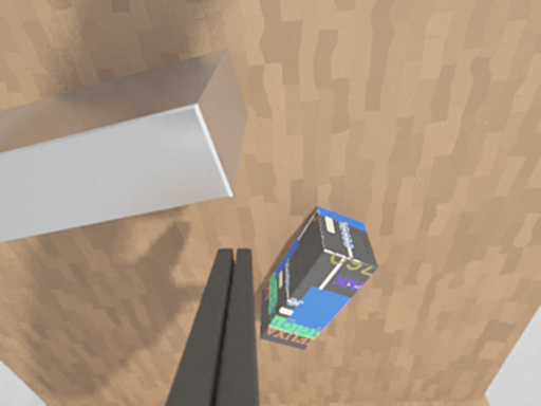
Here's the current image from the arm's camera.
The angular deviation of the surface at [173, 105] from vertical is 1 deg.
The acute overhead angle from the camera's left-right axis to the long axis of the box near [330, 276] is 67 deg.
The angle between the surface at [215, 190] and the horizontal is 0 deg.
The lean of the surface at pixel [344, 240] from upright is 0 deg.
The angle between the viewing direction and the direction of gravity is 36 deg.
